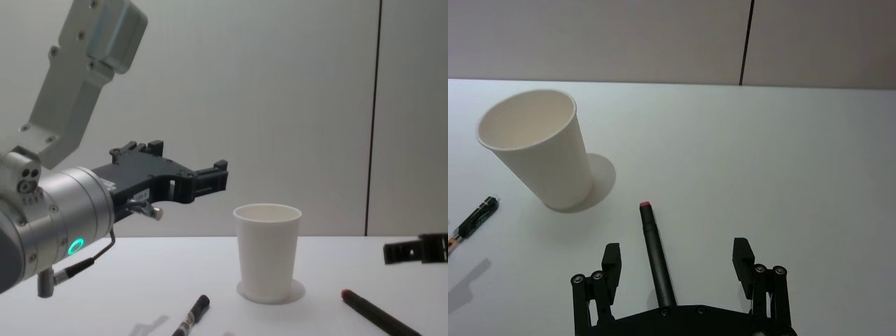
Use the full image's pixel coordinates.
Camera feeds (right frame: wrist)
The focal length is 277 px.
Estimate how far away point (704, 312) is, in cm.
11.5
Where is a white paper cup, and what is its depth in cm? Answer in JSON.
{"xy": [538, 150], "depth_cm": 22.8}
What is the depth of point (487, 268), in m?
0.272
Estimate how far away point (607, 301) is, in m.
0.132
